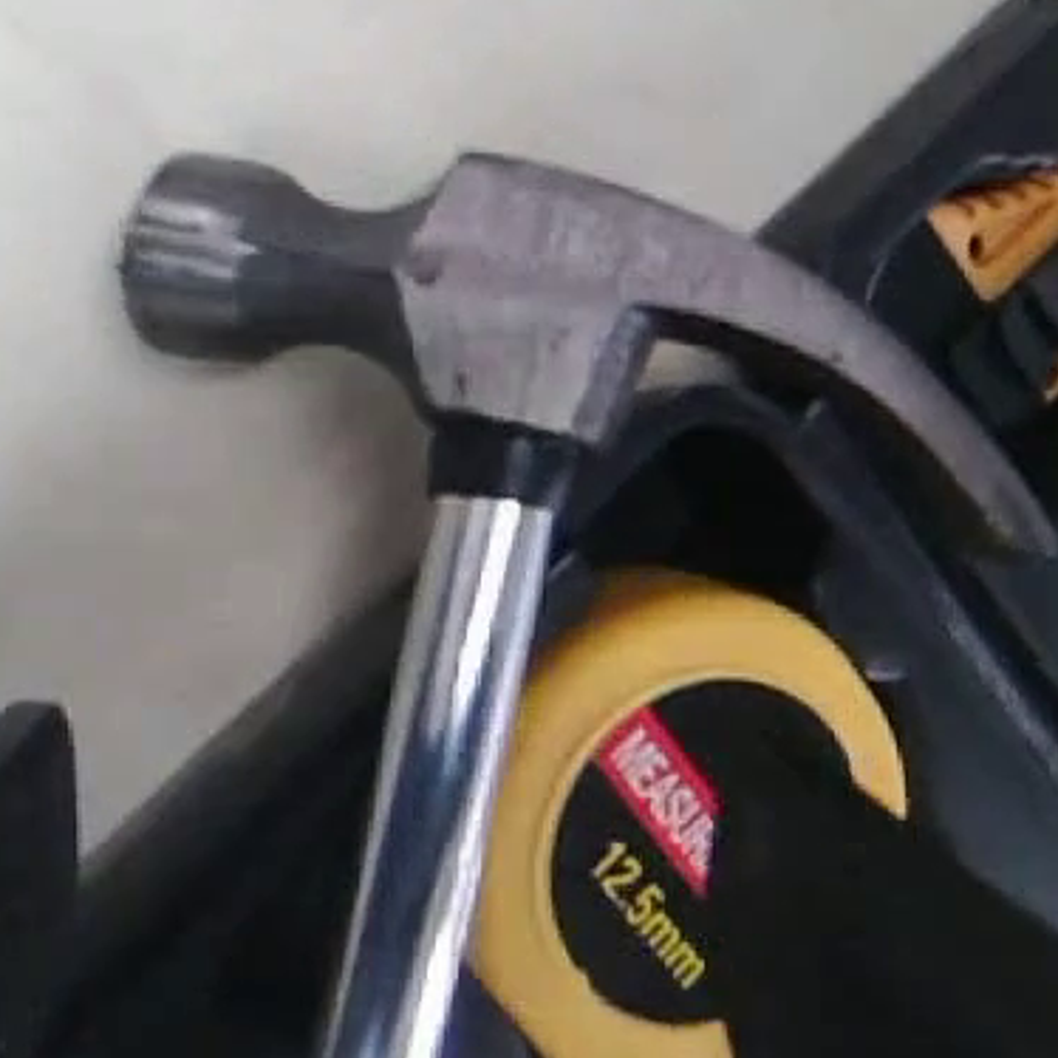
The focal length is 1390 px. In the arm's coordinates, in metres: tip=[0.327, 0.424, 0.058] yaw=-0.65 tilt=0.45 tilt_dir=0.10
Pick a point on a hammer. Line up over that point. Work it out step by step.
Hammer: pixel (553, 315)
Where the gripper would land: (251, 749)
Offset right in the image ≈ 0.018 m
Offset up in the image ≈ 0.048 m
Image right, in the arm's axes = (cos(yaw), sin(yaw)) = (cos(-0.65), sin(-0.65)) = (0.796, -0.605)
Image up, in the arm's axes = (-sin(yaw), cos(yaw)) = (0.605, 0.796)
Move = offset right × image right + offset up × image up = 0.018 × (0.796, -0.605) + 0.048 × (0.605, 0.796) = (0.043, 0.027) m
New position = tip + move = (0.327, 0.424) + (0.043, 0.027) = (0.370, 0.451) m
Distance to move = √(0.043² + 0.027²) = 0.051 m
Lined up before moving (within 0.02 m)? 0.051 ≥ 0.02, so no
